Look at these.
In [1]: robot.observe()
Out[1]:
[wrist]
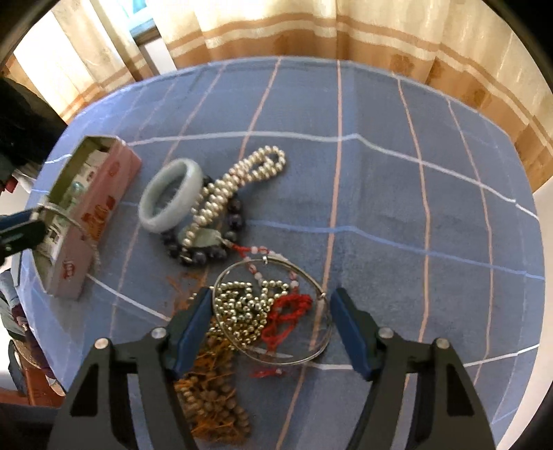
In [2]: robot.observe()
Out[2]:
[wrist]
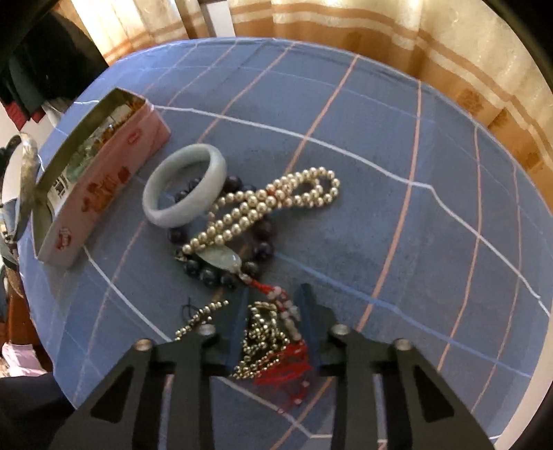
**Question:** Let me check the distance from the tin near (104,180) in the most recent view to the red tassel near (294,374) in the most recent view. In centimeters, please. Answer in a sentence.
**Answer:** I'd say 21.8 centimetres.

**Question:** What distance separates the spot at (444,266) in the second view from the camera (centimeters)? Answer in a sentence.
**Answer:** The spot at (444,266) in the second view sits about 11.5 centimetres away.

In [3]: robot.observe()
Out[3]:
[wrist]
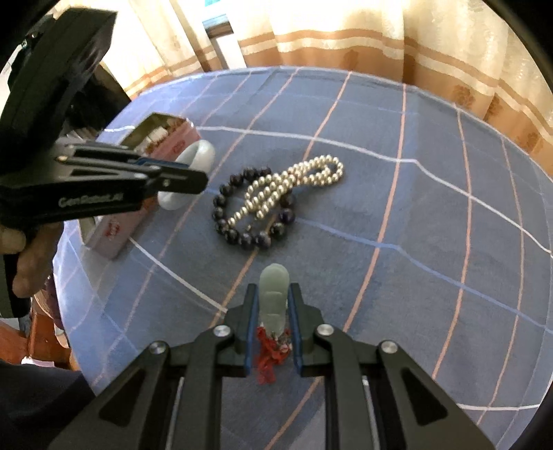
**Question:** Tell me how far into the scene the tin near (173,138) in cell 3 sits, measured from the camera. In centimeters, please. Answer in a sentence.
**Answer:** It's 20.2 centimetres away.

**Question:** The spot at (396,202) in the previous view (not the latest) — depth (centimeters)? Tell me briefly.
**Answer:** 13.1 centimetres, roughly.

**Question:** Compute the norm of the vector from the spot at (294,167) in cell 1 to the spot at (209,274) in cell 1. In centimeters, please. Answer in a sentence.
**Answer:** The distance is about 11.1 centimetres.

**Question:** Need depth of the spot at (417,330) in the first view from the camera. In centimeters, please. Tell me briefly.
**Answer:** 11.6 centimetres.

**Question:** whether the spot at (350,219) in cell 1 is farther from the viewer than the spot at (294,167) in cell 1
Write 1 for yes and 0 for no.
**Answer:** 0

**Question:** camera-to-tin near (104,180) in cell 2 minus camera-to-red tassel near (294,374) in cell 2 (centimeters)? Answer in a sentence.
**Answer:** Depth difference is 4.0 centimetres.

